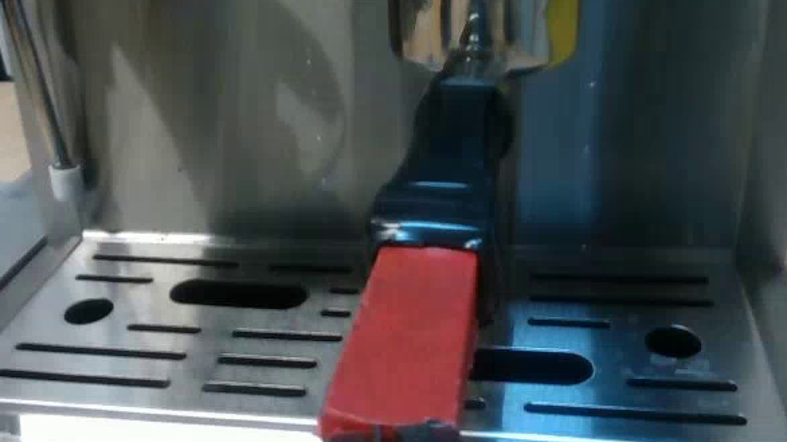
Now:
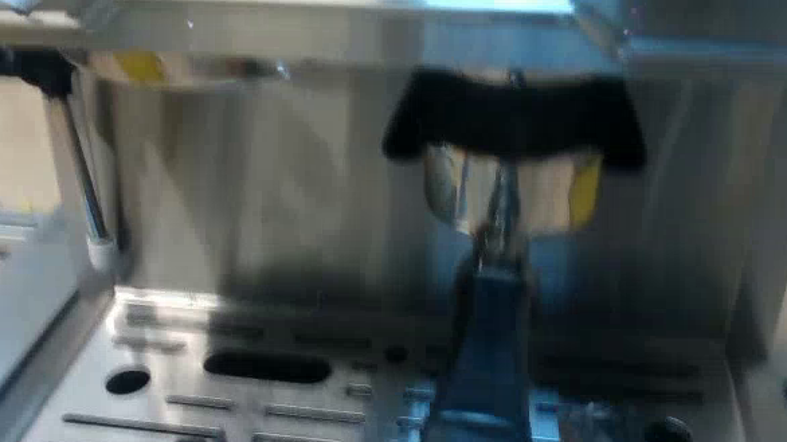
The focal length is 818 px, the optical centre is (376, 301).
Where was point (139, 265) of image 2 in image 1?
[108, 204]
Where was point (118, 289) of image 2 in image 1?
[86, 232]
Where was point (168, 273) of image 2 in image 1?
[141, 210]
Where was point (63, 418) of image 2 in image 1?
[16, 347]
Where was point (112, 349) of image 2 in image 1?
[74, 285]
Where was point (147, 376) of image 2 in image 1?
[109, 307]
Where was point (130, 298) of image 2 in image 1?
[98, 237]
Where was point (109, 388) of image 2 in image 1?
[67, 319]
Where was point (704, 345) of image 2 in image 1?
[713, 258]
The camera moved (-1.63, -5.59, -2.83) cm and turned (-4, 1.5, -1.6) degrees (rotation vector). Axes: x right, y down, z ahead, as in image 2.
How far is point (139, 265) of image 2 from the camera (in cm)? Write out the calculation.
Match in image 1: (108, 204)
Lens distortion: small
Corrected for the turn = (108, 204) rotated by (4, -1.5, 1.6) degrees = (85, 136)
Shift in y = 136 - 265 = -129 px
Pixels from centre = 136 - 301 = -165 px
Depth = (focal length * move down - pixels from centre * move ahead) / shift = (818 * (-5.59) - (-165) * (-2.83)) / (-129) = (-4572.62 - 466.95) / (-129) = -5039.57 / (-129) = 39.1 cm
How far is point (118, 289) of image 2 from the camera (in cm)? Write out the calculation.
Match in image 1: (86, 232)
Lens distortion: small
Corrected for the turn = (86, 232) rotated by (4, -1.5, 1.6) degrees = (62, 165)
Shift in y = 165 - 289 = -124 px
Pixels from centre = 165 - 301 = -136 px
Depth = (focal length * move down - pixels from centre * move ahead) / shift = (818 * (-5.59) - (-136) * (-2.83)) / (-124) = (-4572.62 - 384.88) / (-124) = -4957.5 / (-124) = 40.0 cm
